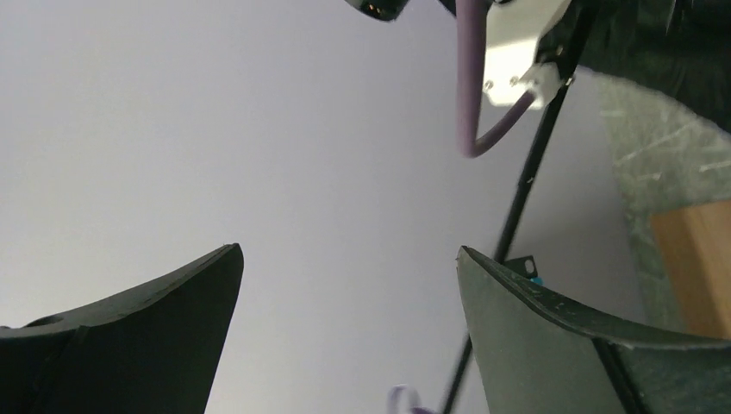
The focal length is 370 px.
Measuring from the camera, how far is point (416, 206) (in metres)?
0.644

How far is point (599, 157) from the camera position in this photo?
2.108 feet

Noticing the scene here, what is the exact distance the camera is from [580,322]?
2.91 inches

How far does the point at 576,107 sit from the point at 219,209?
0.644 m

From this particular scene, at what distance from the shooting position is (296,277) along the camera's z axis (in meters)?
0.635

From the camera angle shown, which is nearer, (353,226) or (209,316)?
(209,316)

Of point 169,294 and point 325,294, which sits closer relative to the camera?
point 169,294

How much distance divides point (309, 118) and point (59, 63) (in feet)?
1.425

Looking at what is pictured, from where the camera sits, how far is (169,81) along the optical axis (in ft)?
2.076

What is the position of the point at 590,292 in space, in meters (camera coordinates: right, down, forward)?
(0.388, 0.144, 0.635)

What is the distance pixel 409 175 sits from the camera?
64.4 cm

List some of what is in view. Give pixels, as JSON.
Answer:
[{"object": "black shaft", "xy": [527, 185]}]

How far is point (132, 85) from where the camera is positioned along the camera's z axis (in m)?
0.629

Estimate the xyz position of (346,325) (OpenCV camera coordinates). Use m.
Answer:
(-0.030, 0.198, 0.635)

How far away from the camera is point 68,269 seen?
61.6 cm

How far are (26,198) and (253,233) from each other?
1.257ft

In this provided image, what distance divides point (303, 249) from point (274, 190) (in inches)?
4.43

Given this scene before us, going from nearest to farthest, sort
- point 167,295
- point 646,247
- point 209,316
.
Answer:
1. point 167,295
2. point 209,316
3. point 646,247
